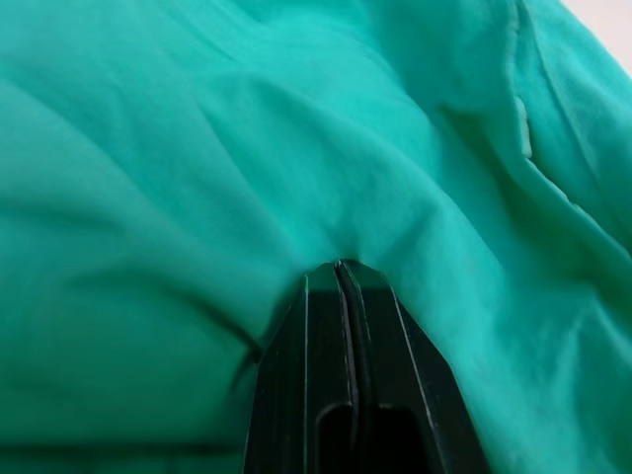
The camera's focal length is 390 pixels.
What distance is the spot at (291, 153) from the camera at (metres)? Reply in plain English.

Its depth is about 0.097m.

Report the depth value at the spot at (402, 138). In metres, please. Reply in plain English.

0.110m or so.

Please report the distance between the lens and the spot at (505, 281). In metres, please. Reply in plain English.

Close to 0.098m.

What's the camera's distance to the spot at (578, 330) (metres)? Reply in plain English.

Maybe 0.089m.

